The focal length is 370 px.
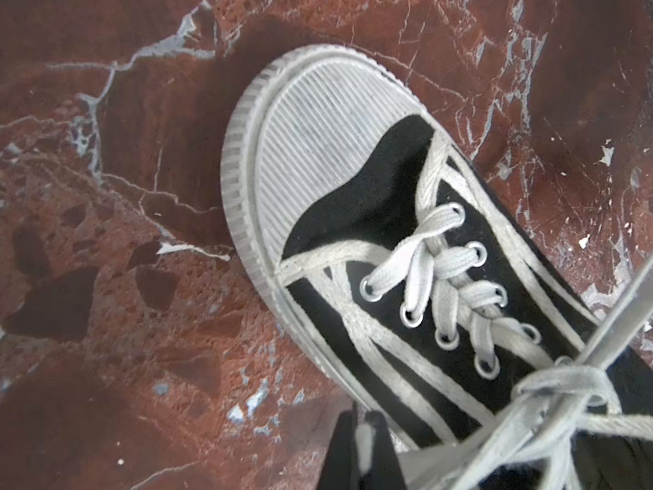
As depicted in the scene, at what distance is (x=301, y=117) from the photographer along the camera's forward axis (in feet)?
0.419

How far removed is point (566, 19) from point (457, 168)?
5.56 inches

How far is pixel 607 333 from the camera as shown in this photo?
120 mm

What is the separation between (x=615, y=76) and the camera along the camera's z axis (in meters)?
0.198

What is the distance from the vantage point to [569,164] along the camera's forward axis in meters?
0.192

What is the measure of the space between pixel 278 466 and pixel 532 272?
4.92 inches

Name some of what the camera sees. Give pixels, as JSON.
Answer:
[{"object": "flat white laces", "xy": [437, 280]}]

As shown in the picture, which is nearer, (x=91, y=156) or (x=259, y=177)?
(x=259, y=177)

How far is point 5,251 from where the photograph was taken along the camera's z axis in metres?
0.148

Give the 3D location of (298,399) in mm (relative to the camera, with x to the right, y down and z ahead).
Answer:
(-11, 60, 165)

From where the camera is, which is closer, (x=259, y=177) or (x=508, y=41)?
(x=259, y=177)

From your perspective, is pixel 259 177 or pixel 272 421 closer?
pixel 259 177

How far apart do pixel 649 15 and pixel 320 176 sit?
24.0cm

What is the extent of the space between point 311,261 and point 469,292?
5.5cm

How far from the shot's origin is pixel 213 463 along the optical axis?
159 mm

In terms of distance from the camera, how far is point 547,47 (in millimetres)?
190

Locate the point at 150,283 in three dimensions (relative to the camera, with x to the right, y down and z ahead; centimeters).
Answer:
(-6.8, 1.4, 15.6)

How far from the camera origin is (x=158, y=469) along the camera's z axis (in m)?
0.156
